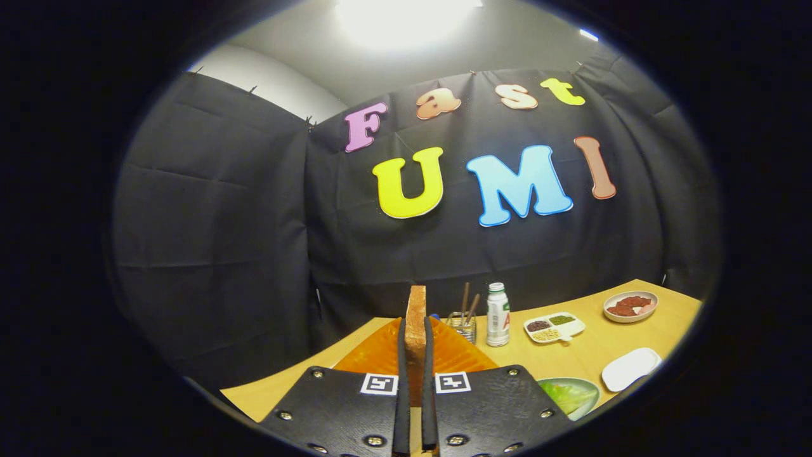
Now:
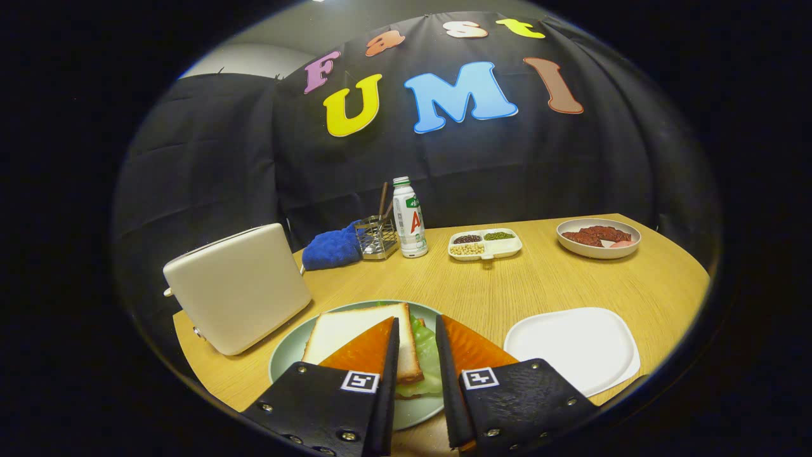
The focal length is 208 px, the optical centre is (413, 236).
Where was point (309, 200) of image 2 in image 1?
[352, 278]
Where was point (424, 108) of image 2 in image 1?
[489, 198]
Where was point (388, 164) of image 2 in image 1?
[451, 254]
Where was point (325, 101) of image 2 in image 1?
[374, 169]
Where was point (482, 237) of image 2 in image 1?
[549, 322]
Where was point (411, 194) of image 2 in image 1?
[506, 300]
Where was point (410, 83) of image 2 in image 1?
[473, 165]
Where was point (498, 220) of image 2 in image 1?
[549, 302]
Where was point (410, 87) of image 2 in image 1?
[473, 170]
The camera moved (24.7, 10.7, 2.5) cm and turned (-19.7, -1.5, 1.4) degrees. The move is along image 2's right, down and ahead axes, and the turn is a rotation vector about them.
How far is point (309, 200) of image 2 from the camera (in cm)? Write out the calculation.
Same point in image 1: (352, 278)
Lens distortion: too large to triangulate
Estimated depth ≈ 87.8 cm
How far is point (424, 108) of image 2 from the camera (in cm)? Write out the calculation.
Same point in image 1: (489, 198)
Lens distortion: too large to triangulate
Estimated depth ≈ 57.6 cm
